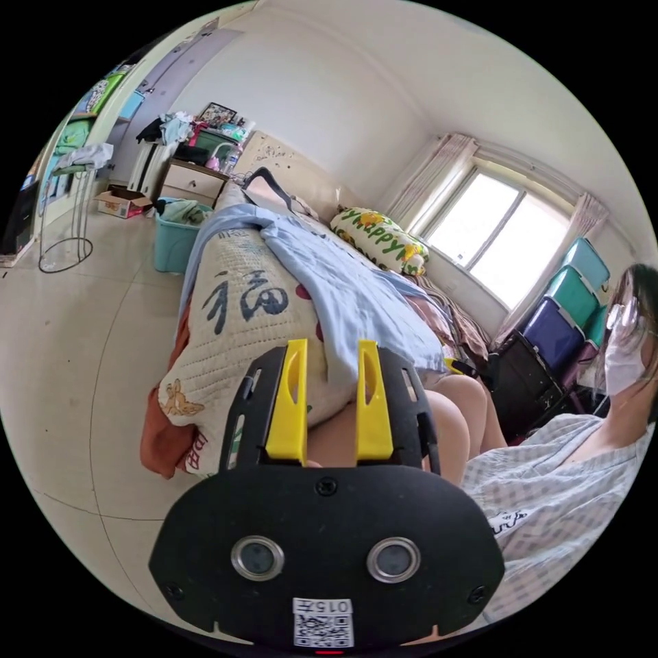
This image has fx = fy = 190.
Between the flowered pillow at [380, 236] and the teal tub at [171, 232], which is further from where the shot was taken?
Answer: the flowered pillow
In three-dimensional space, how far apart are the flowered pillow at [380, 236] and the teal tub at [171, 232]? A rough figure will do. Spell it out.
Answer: one hundred sixty-nine centimetres
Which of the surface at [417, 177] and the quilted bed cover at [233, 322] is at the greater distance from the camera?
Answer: the surface at [417, 177]
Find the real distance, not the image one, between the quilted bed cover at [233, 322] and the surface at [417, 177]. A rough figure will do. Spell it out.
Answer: two hundred ninety-four centimetres
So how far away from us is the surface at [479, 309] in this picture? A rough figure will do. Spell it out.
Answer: one hundred fifty-five centimetres
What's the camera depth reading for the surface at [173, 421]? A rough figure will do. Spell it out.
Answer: seventeen centimetres
